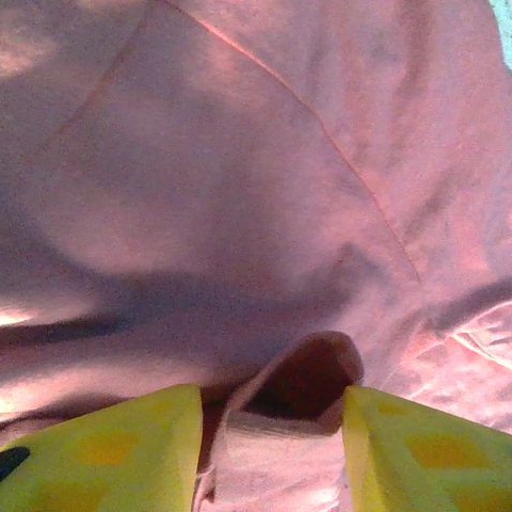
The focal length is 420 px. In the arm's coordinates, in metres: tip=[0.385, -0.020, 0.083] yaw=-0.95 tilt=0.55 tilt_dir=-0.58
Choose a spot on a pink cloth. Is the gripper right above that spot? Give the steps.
Pink cloth: pixel (212, 181)
Spot straight below the gripper: (185, 311)
Offset right in the image ~ 0.016 m
Offset up in the image ~ 0.043 m
Image right, in the arm's axes = (cos(yaw), sin(yaw)) = (cos(-0.95), sin(-0.95)) = (0.582, -0.813)
Image up, in the arm's axes = (-sin(yaw), cos(yaw)) = (0.813, 0.582)
Move = offset right * image right + offset up * image up = 0.016 * (0.582, -0.813) + 0.043 * (0.813, 0.582) = (0.044, 0.012) m
New position = tip + move = (0.385, -0.020) + (0.044, 0.012) = (0.429, -0.008) m
Length of the move = sqrt(0.044**2 + 0.012**2) = 0.046 m
Lined up (within 0.02 m)? 0.046 >= 0.02, so no
